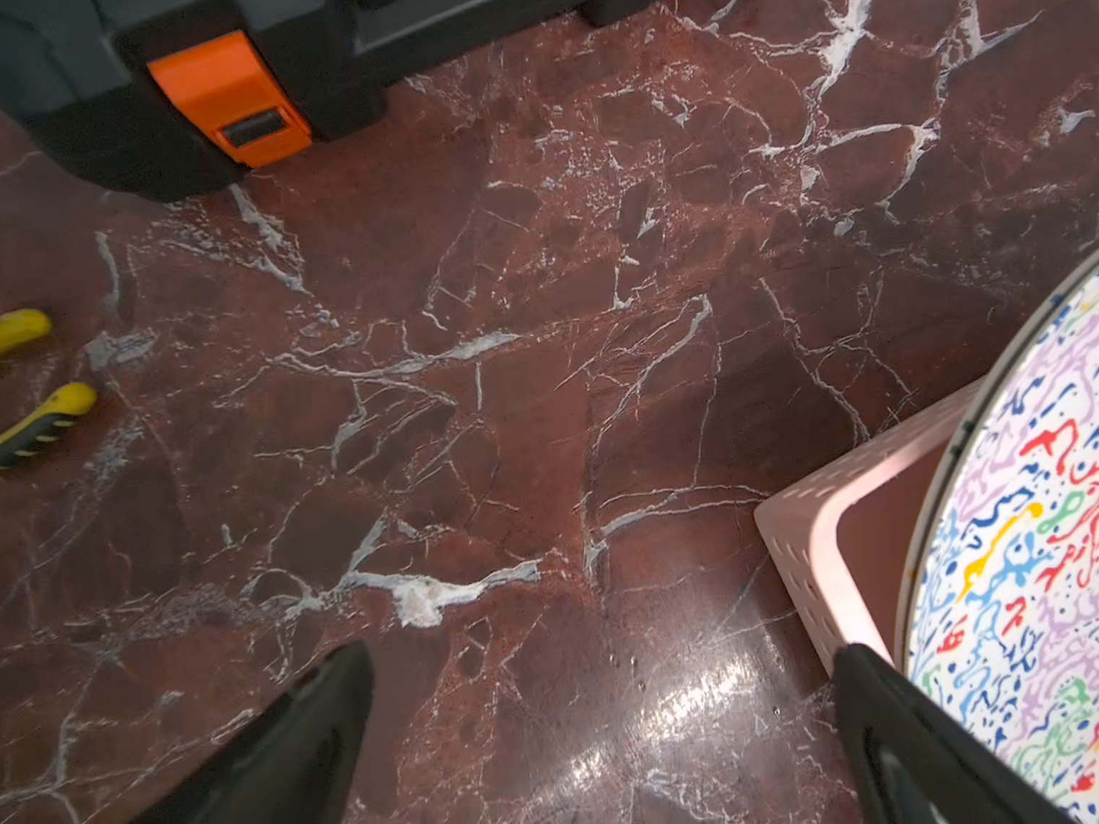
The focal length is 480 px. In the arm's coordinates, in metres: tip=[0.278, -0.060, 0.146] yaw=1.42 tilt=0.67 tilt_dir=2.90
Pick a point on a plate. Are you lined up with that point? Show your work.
Plate: pixel (1096, 624)
Spot straight below the gripper: (578, 567)
Error right in the image ~ 0.205 m
Error up in the image ~ -0.017 m
Image right, in the arm's axes = (cos(yaw), sin(yaw)) = (cos(1.42), sin(1.42)) = (0.150, 0.989)
Image up, in the arm's axes = (-sin(yaw), cos(yaw)) = (-0.989, 0.150)
Move = error right * image right + error up * image up = 0.205 * (0.150, 0.989) + (-0.017) * (-0.989, 0.150) = (0.048, 0.200) m
Goal = tip + move = (0.278, -0.060) + (0.048, 0.200) = (0.326, 0.140) m
Length of the move = sqrt(0.048**2 + 0.200**2) = 0.206 m
Lined up (within 0.02 m)? 0.206 >= 0.02, so no
